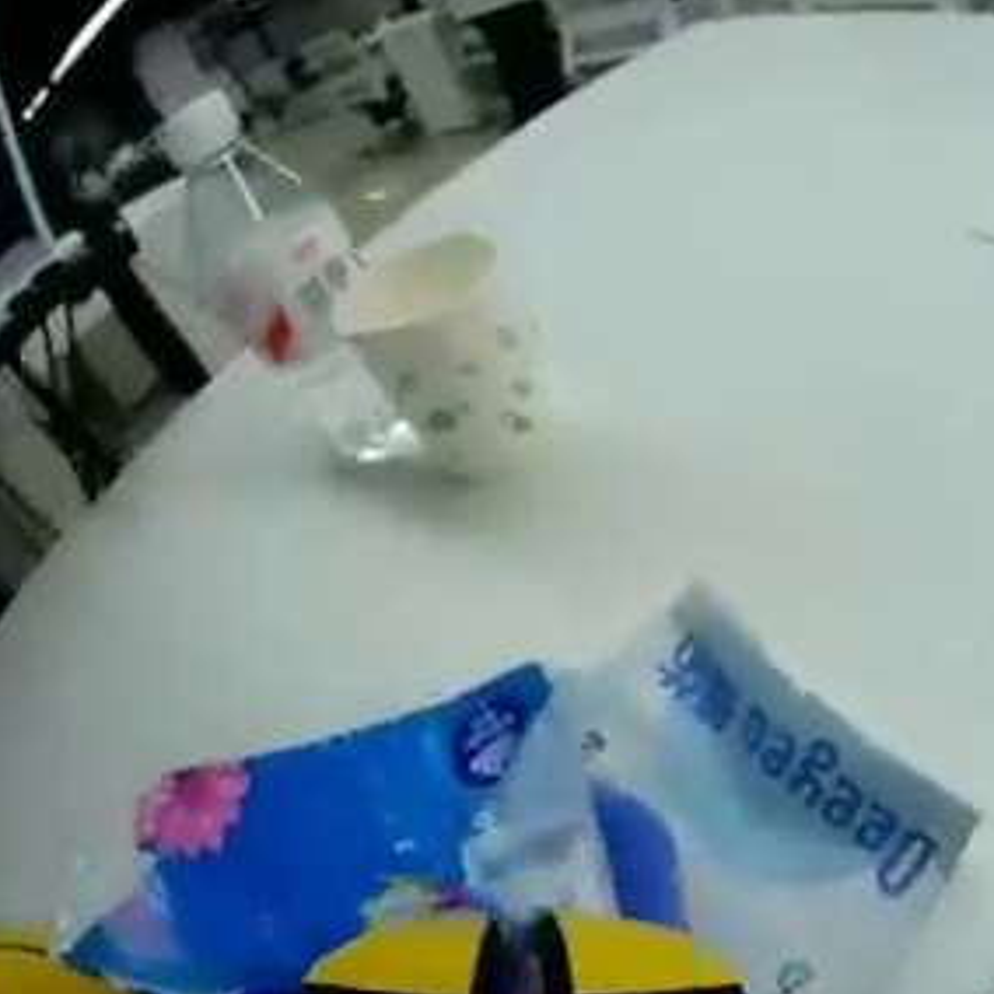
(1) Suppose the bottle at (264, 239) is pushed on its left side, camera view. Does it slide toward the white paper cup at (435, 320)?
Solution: yes
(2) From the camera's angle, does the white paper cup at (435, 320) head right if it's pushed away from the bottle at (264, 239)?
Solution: yes
